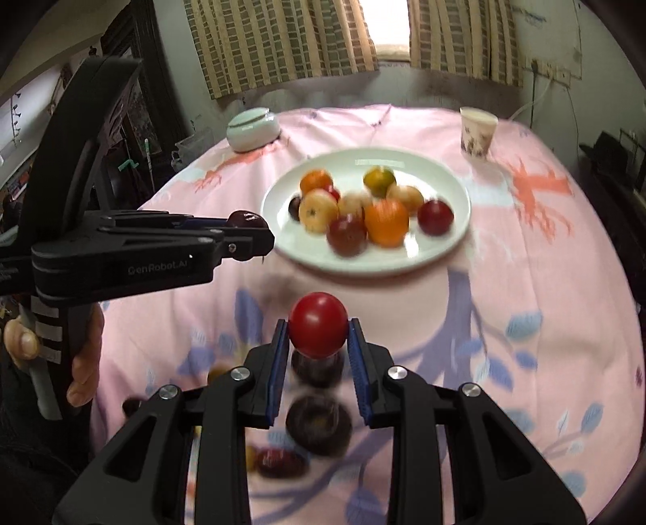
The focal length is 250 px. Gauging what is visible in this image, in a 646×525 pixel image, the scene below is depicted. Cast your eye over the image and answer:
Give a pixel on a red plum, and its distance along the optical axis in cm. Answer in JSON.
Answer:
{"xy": [279, 463], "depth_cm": 12.2}

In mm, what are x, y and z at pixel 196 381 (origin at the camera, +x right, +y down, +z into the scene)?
(-115, 110, 192)

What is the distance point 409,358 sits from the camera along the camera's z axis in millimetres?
179

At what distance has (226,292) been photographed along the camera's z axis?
0.260 meters

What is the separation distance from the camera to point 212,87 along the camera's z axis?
103.1 centimetres

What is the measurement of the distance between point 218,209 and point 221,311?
207mm

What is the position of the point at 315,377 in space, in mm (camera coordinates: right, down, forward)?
(-3, 82, 166)

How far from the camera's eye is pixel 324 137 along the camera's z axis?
1.646ft

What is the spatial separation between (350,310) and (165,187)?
0.538 metres

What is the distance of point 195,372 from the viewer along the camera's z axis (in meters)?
0.198

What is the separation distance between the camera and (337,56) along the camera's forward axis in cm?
76.0

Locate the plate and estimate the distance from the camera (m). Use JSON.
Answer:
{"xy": [452, 242], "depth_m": 0.205}

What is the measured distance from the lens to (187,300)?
0.856ft

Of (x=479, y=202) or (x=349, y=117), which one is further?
(x=349, y=117)

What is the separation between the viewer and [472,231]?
9.70 inches

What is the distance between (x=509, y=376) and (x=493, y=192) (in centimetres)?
25.5

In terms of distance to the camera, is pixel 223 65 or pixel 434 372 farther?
pixel 223 65

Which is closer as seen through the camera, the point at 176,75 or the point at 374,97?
the point at 374,97

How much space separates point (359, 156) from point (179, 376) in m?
0.381

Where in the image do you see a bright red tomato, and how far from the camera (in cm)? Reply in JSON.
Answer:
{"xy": [318, 324], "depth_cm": 11.1}
